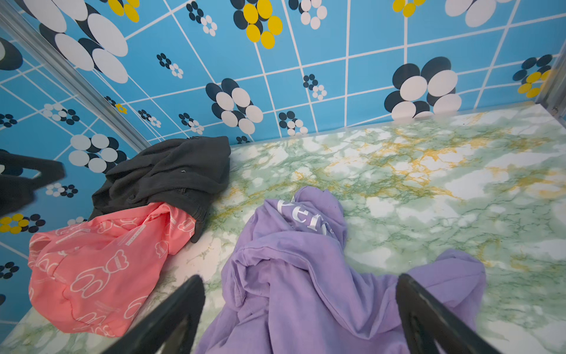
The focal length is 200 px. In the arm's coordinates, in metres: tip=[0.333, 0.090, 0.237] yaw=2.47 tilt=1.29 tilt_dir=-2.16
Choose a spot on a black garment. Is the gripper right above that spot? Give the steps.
Black garment: pixel (177, 173)
Going straight down, the gripper lands at: (346, 346)
Gap right in the image ≈ -0.314 m
Gap up in the image ≈ 0.287 m
Image right, in the arm's axes = (cos(yaw), sin(yaw)) = (cos(2.47), sin(2.47)) = (-0.783, 0.622)
Image up, in the arm's axes = (-sin(yaw), cos(yaw)) = (-0.622, -0.783)
Move = gap right * image right + gap up * image up = -0.314 * (-0.783, 0.622) + 0.287 * (-0.622, -0.783) = (0.067, -0.420) m
New position = tip + move = (0.333, 0.090) + (0.067, -0.420) = (0.400, -0.330) m
Length of the move = sqrt(0.067^2 + (-0.420)^2) = 0.425 m
Lined up (within 0.02 m)? 0.425 >= 0.02, so no
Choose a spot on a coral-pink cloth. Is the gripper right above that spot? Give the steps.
Coral-pink cloth: pixel (95, 263)
Going straight down, the gripper lands at: (346, 346)
Gap right in the image ≈ -0.359 m
Gap up in the image ≈ 0.099 m
Image right, in the arm's axes = (cos(yaw), sin(yaw)) = (cos(2.47), sin(2.47)) = (-0.783, 0.622)
Image up, in the arm's axes = (-sin(yaw), cos(yaw)) = (-0.622, -0.783)
Move = gap right * image right + gap up * image up = -0.359 * (-0.783, 0.622) + 0.099 * (-0.622, -0.783) = (0.220, -0.301) m
New position = tip + move = (0.333, 0.090) + (0.220, -0.301) = (0.553, -0.211) m
Length of the move = sqrt(0.220^2 + (-0.301)^2) = 0.373 m
Lined up (within 0.02 m)? 0.373 >= 0.02, so no
